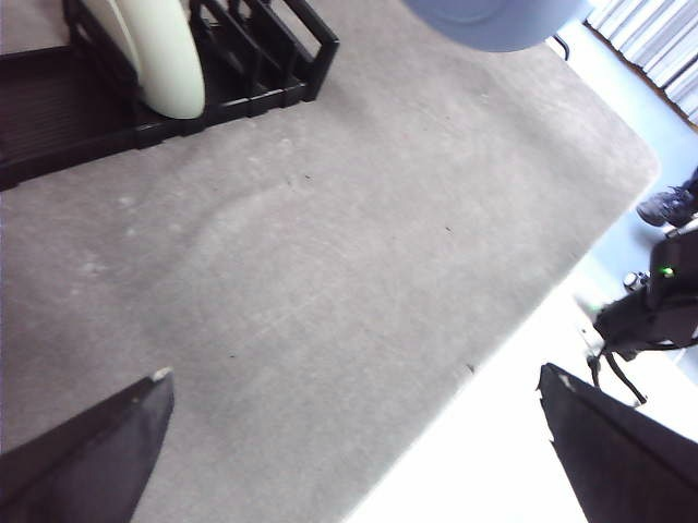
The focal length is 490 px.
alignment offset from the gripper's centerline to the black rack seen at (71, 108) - left 246 mm / up 45 mm
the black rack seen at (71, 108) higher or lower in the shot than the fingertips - higher
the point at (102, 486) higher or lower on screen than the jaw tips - lower
